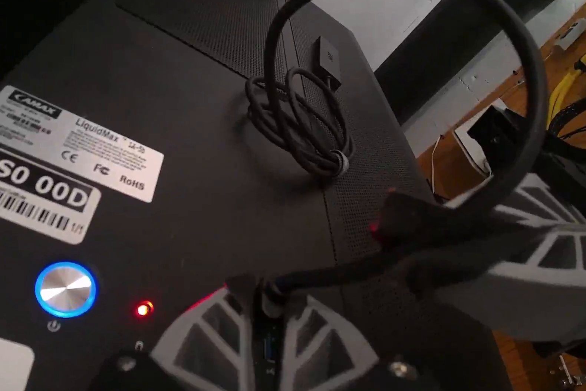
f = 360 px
A grasp on the lit blue button at (65, 289) requires a jaw opening of about 0.018 m.
The camera is separated from the red light at (144, 310) by 0.113 m.
The lit blue button at (65, 289) is at a depth of 0.102 m.
